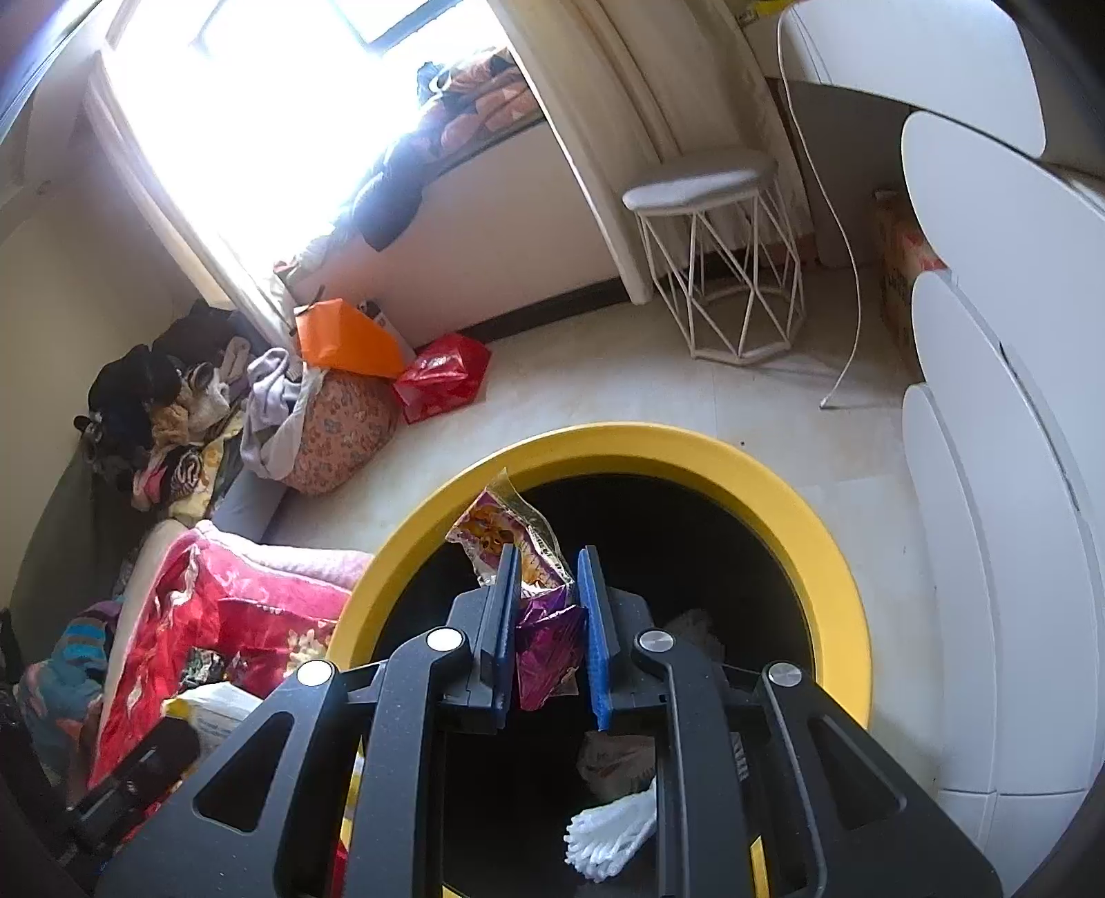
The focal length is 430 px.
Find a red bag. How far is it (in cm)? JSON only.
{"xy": [447, 372], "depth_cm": 138.2}
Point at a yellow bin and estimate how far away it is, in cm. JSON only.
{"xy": [688, 522], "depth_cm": 21.2}
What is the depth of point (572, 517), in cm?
25.5
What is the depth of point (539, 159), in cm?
97.9
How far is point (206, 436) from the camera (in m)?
1.35
